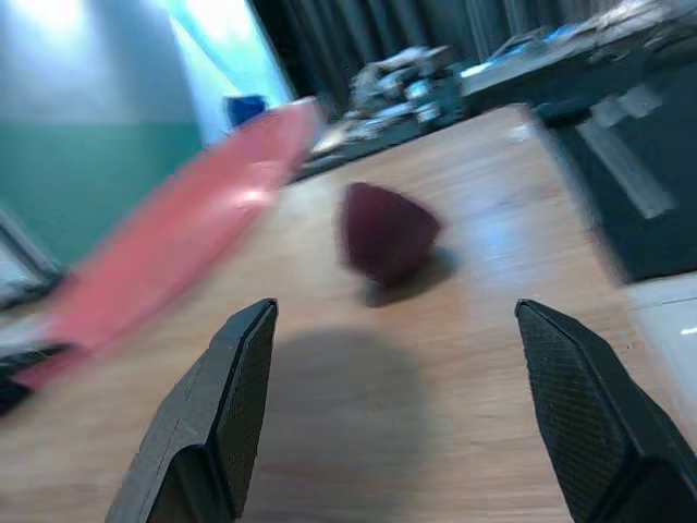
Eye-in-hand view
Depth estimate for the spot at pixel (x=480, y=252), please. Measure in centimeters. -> 35.0 cm, roughly.
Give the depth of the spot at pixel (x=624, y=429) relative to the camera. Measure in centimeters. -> Close to 6.5 cm.
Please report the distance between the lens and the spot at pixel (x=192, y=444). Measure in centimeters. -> 6.4 cm or so.
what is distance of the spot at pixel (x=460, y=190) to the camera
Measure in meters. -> Approximately 0.472 m.
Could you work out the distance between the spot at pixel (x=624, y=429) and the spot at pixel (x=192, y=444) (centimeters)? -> It comes to 6.4 cm.
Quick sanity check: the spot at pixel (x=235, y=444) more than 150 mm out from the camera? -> no
